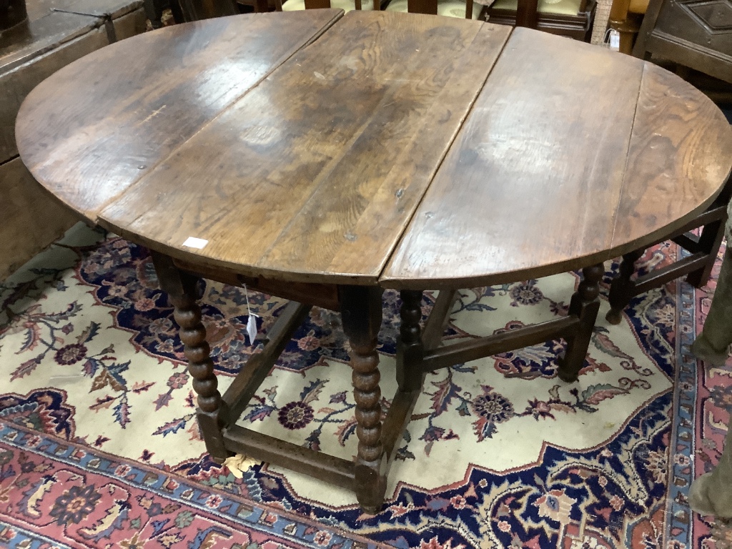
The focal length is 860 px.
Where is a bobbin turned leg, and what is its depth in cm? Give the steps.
Position in the image: (367, 389)
Opposite edges: (360, 286), (373, 512)
Apparent span = √((373 - 360)² + (512 - 286)²) = 226 px
Actual span ≈ 62.7 cm
Distance from the camera = focal length × actual span / apparent span = 860 × 62.7 / 226 = 238.6 cm
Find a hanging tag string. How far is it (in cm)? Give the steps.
Position in the image: (250, 319)
Opposite edges: (245, 284), (253, 344)
Apparent span = √((253 - 245)² + (344 - 284)²) = 61 px
Actual span ≈ 17.6 cm
Distance from the camera = focal length × actual span / apparent span = 860 × 17.6 / 61 = 248.1 cm
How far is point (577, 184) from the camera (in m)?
2.175
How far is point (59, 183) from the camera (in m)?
2.214
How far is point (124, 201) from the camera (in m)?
2.149
